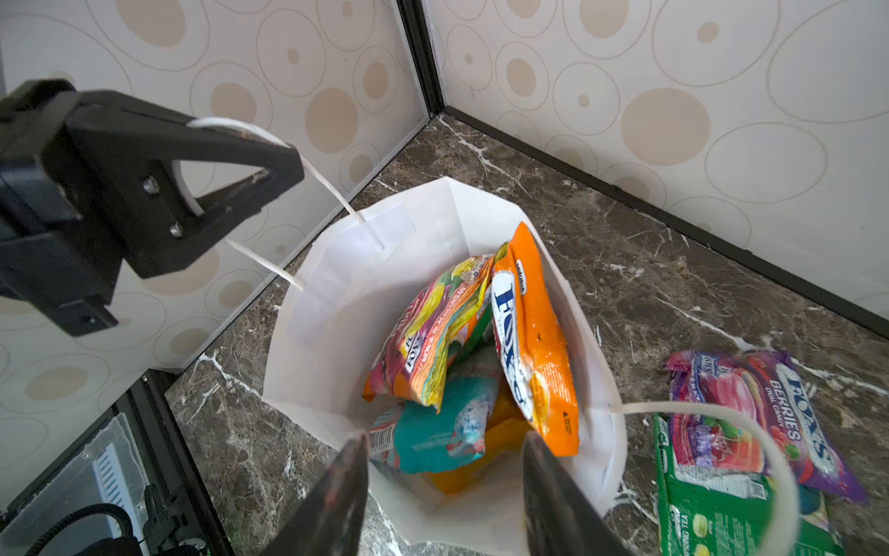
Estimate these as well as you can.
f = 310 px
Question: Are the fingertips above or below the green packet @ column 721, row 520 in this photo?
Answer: The fingertips appear above the green packet @ column 721, row 520 in the photo.

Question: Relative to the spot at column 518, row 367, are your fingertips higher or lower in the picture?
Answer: In the picture, the fingertips appear lower than the spot at column 518, row 367.

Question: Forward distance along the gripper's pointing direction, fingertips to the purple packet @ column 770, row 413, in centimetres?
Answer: About 15.3 centimetres.

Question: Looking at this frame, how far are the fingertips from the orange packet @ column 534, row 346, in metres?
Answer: I estimate 0.114 metres.

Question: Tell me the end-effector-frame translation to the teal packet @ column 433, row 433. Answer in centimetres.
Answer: Measured from the fingertips in the gripper's own frame, the teal packet @ column 433, row 433 lies 0.5 centimetres left, 9.9 centimetres down and 8.3 centimetres forward.

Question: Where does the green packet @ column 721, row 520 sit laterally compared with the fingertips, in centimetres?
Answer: For the green packet @ column 721, row 520: 26.7 centimetres right.

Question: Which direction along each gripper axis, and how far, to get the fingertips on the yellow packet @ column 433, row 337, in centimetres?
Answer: Using the gripper's own axes, the move from the fingertips to the yellow packet @ column 433, row 337 is 0.5 centimetres left, 5.0 centimetres down and 11.9 centimetres forward.

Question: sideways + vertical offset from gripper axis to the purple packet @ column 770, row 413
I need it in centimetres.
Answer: Move the gripper 32.8 centimetres right and 16.7 centimetres down.

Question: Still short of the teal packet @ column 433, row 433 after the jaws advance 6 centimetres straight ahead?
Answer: yes

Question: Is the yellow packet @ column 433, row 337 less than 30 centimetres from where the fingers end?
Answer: yes

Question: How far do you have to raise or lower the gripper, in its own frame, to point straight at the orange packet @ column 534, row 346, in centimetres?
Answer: Move the gripper 3.6 centimetres down.

